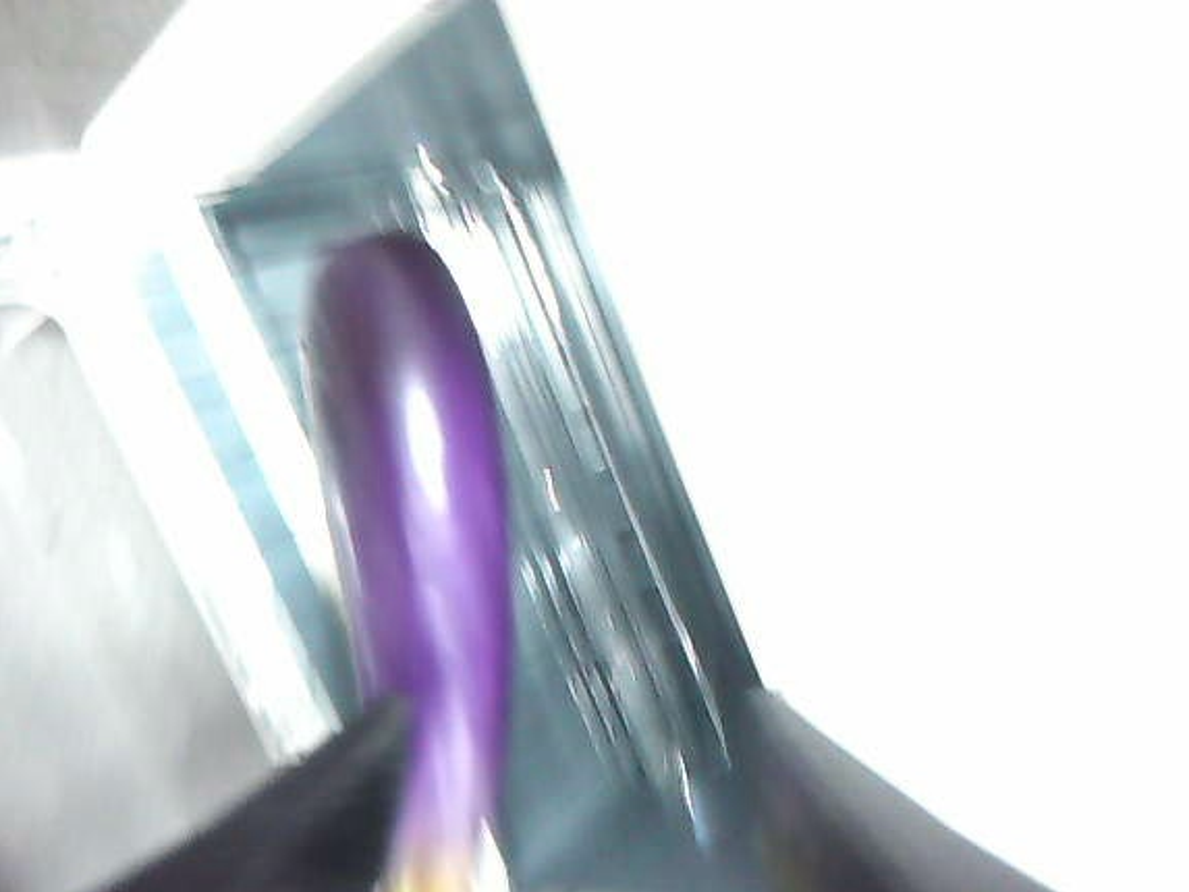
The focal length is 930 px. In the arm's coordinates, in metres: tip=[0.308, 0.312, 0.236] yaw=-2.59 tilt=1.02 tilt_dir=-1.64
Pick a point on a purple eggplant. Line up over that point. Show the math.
Purple eggplant: pixel (407, 444)
Spot straight below the gripper: (57, 803)
Gap right in the picture ≈ -0.001 m
Gap up in the picture ≈ 0.056 m
Picture right, in the arm's axes = (cos(yaw), sin(yaw)) = (cos(-2.59), sin(-2.59)) = (-0.852, -0.524)
Picture up, in the arm's axes = (-sin(yaw), cos(yaw)) = (0.524, -0.852)
Move = gap right × picture right + gap up × picture up = -0.001 × (-0.852, -0.524) + 0.056 × (0.524, -0.852) = (0.030, -0.047) m
Target = tip + move = (0.308, 0.312) + (0.030, -0.047) = (0.338, 0.265) m
Length of the move = √(0.030² + (-0.047)²) = 0.056 m
Lined up already (within 0.02 m)? 0.056 ≥ 0.02, so no
